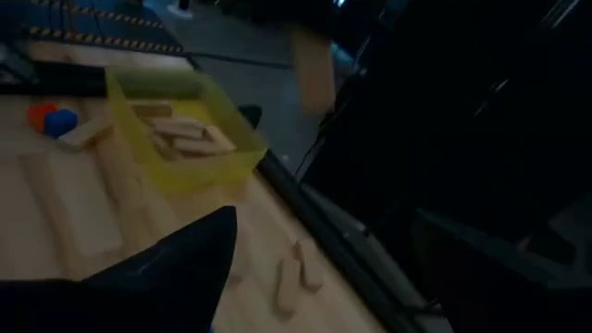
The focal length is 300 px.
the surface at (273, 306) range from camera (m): 0.38
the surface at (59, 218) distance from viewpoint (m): 0.34
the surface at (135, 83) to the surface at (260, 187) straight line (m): 0.30
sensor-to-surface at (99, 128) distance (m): 0.46
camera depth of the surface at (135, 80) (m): 0.54
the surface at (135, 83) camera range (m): 0.55
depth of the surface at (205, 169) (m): 0.44
